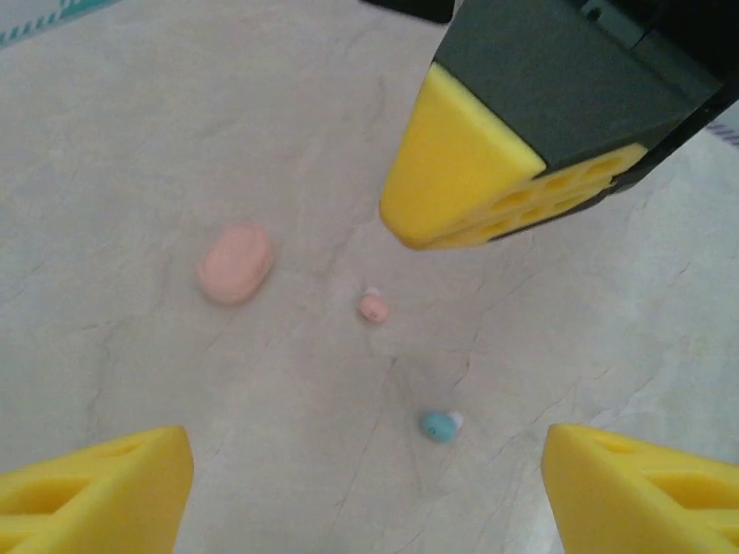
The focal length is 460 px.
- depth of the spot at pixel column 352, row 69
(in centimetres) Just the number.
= 45.9
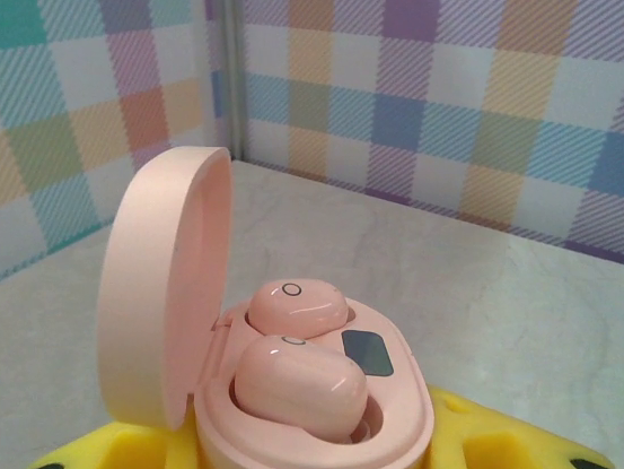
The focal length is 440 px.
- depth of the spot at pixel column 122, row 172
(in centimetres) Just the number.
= 71.8
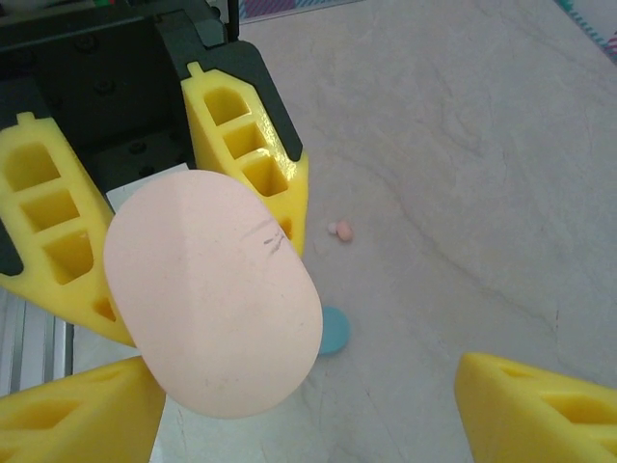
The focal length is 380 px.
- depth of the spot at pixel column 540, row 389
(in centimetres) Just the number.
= 7.0
